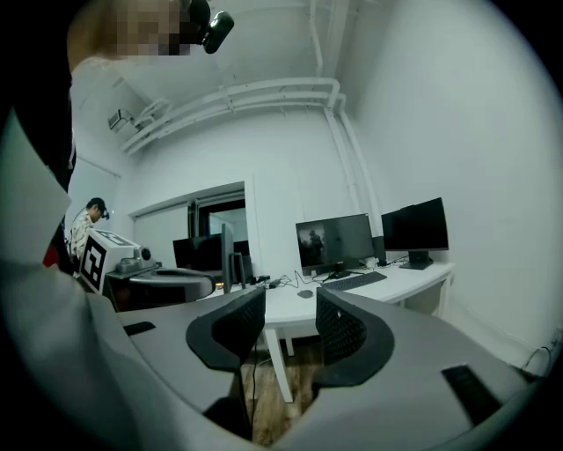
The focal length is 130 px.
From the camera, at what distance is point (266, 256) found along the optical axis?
4.072 ft

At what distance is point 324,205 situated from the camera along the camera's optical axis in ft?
4.27

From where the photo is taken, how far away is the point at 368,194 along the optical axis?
124.7cm

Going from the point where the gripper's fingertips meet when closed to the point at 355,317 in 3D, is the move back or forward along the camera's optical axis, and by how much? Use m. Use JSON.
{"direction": "back", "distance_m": 0.043}

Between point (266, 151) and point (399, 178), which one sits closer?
point (399, 178)

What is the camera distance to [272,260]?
1.23 m

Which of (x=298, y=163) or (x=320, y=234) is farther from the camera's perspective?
(x=298, y=163)

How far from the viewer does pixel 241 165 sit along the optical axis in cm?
139.4

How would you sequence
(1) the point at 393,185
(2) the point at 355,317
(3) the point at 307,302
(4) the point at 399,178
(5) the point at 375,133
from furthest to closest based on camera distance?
(5) the point at 375,133 → (1) the point at 393,185 → (4) the point at 399,178 → (3) the point at 307,302 → (2) the point at 355,317

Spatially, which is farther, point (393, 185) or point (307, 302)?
point (393, 185)

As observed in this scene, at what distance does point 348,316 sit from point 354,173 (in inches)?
61.54

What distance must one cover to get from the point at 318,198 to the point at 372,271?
32.79 inches

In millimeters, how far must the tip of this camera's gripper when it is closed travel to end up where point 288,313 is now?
568

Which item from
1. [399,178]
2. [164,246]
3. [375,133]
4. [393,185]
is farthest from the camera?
[164,246]

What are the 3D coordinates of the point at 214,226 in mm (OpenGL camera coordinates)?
(-900, -21, -1515)

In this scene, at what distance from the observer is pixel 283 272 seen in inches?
47.68

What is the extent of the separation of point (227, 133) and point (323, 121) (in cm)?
127.8

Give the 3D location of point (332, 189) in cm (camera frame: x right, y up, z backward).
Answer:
(47.7, 36.8, -132.3)

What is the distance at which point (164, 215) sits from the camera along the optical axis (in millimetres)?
1501

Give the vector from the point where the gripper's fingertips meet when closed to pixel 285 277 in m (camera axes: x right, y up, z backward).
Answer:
(-0.010, -0.425, -1.048)

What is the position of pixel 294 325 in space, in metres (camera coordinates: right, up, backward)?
(0.031, -0.448, -0.511)

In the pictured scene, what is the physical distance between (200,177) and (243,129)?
84.0cm

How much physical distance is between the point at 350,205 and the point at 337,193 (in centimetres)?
18.7

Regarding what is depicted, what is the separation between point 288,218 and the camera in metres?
1.29

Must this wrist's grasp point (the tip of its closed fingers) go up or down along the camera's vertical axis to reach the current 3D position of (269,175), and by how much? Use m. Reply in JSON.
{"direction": "up", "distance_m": 0.580}

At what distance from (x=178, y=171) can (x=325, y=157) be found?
191.6 centimetres

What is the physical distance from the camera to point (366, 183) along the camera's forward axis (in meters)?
1.26
